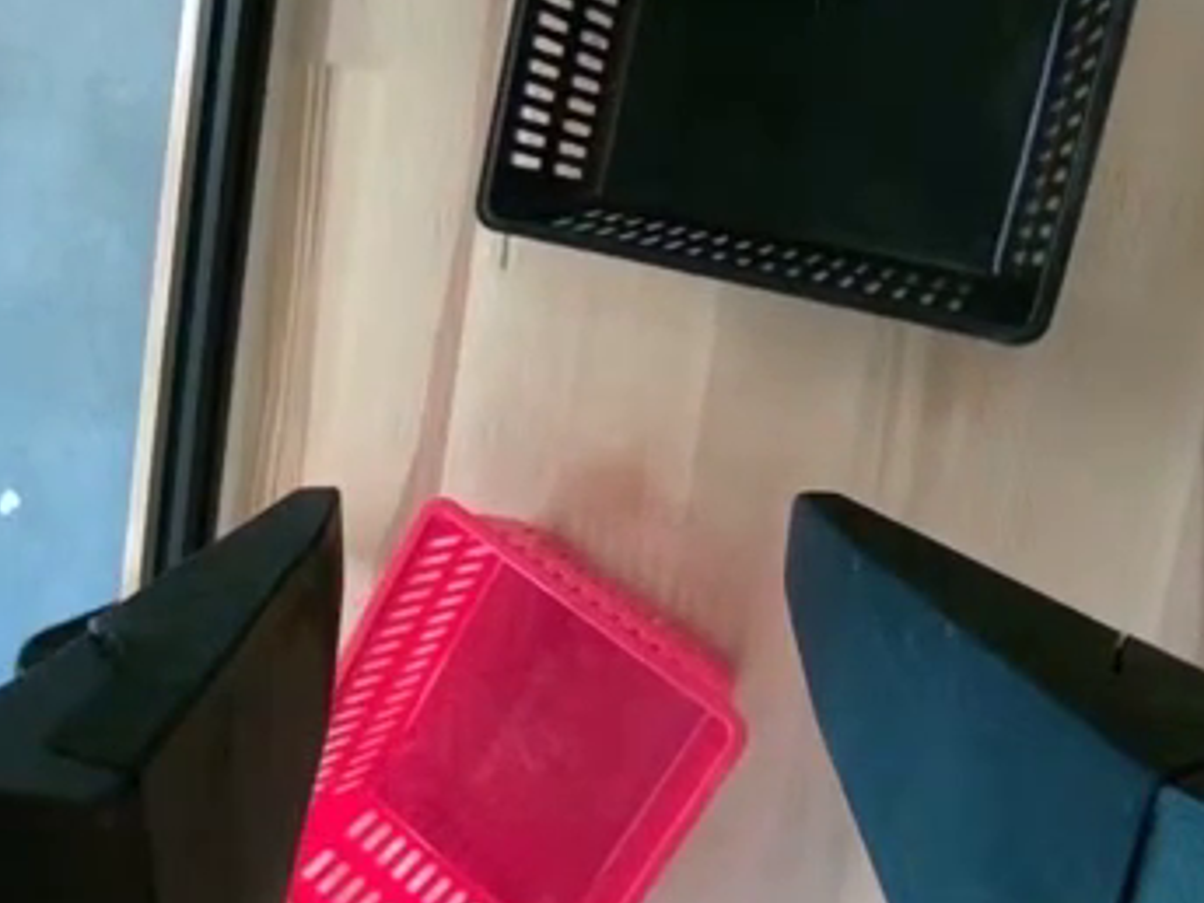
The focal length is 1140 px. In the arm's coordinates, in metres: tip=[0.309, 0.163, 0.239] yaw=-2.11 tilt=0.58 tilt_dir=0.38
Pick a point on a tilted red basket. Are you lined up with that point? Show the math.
Tilted red basket: at (512, 757)
Spot straight below the gripper: (922, 407)
Gap right in the picture ≈ -0.137 m
Gap up in the picture ≈ -0.127 m
Picture right, in the arm's axes = (cos(yaw), sin(yaw)) = (cos(-2.11), sin(-2.11)) = (-0.513, -0.858)
Picture up, in the arm's axes = (-sin(yaw), cos(yaw)) = (0.858, -0.513)
Move = gap right × picture right + gap up × picture up = -0.137 × (-0.513, -0.858) + (-0.127) × (0.858, -0.513) = (-0.039, 0.183) m
Target = tip + move = (0.309, 0.163) + (-0.039, 0.183) = (0.270, 0.346) m
Length of the move = √((-0.039)² + 0.183²) = 0.187 m
Lined up (within 0.02 m)? 0.187 ≥ 0.02, so no
